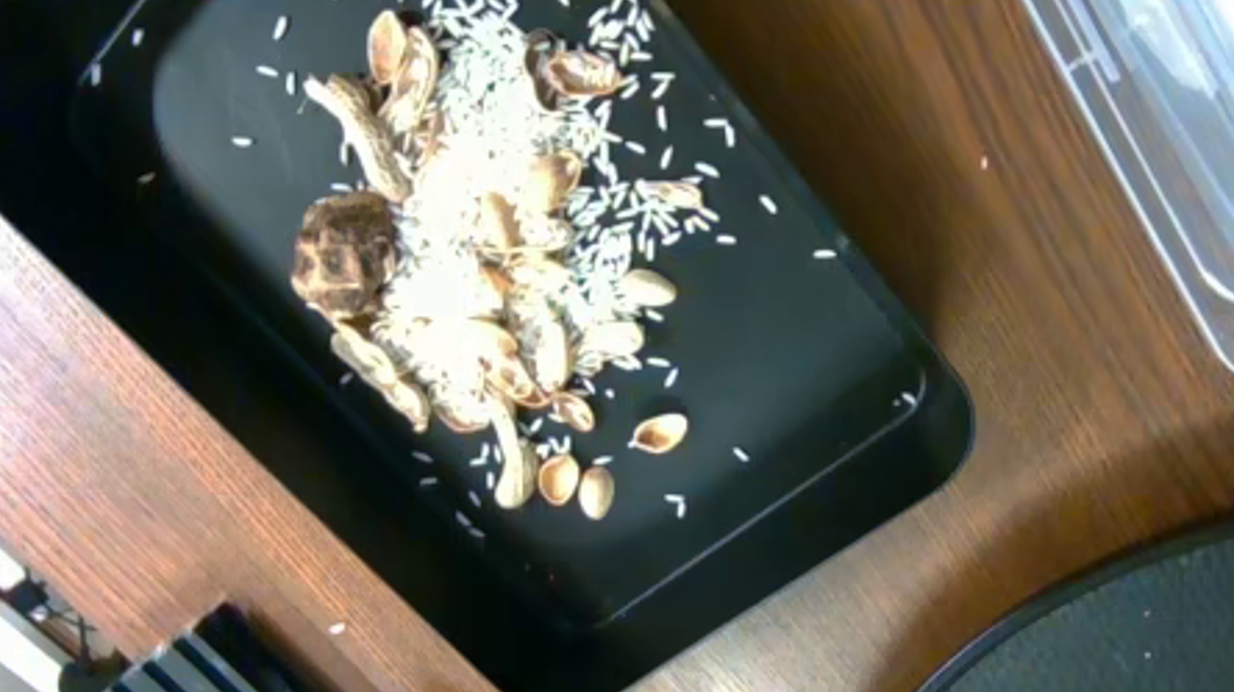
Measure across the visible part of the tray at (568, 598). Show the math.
Physical size ≈ 18.9 cm
Edge pixels: (254, 451), (671, 15)
Size in the image = √((671 − 254)² + (451 − 15)²) = 603 px
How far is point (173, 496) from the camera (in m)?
0.34
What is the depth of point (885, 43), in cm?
25.7
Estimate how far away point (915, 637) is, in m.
0.34
